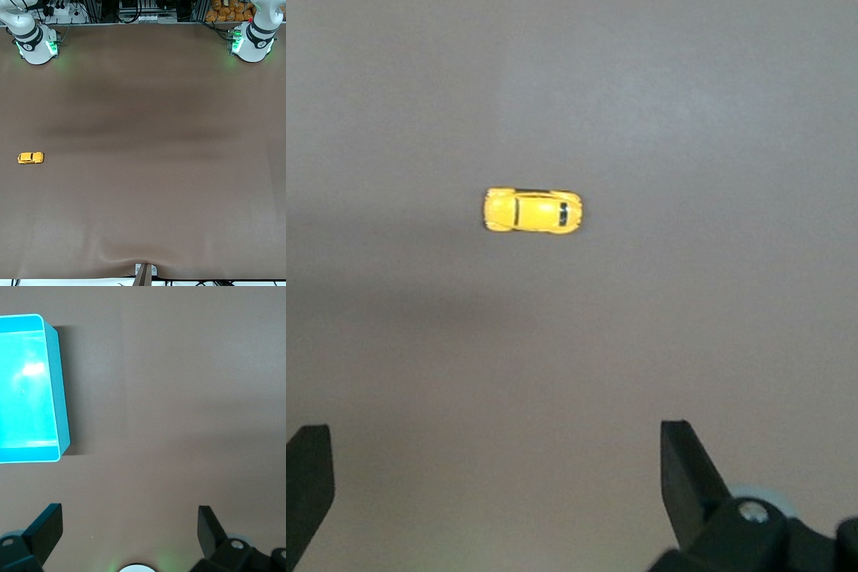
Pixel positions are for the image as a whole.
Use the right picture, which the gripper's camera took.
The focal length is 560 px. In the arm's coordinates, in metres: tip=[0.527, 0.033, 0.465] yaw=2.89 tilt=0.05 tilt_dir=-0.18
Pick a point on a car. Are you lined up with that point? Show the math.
Car: pixel (531, 211)
Going straight down, the gripper lands at: (544, 230)
Gap right in the image ≈ -0.012 m
Gap up in the image ≈ 0.025 m
Image right, in the arm's axes = (cos(yaw), sin(yaw)) = (cos(2.89), sin(2.89)) = (-0.969, 0.249)
Image up, in the arm's axes = (-sin(yaw), cos(yaw)) = (-0.249, -0.969)
Move = gap right × image right + gap up × image up = -0.012 × (-0.969, 0.249) + 0.025 × (-0.249, -0.969) = (0.005, -0.027) m
Target = tip + move = (0.527, 0.033) + (0.005, -0.027) = (0.532, 0.006) m
Distance to move = √(0.005² + (-0.027)²) = 0.027 m
Lined up (within 0.02 m)? 0.027 ≥ 0.02, so no
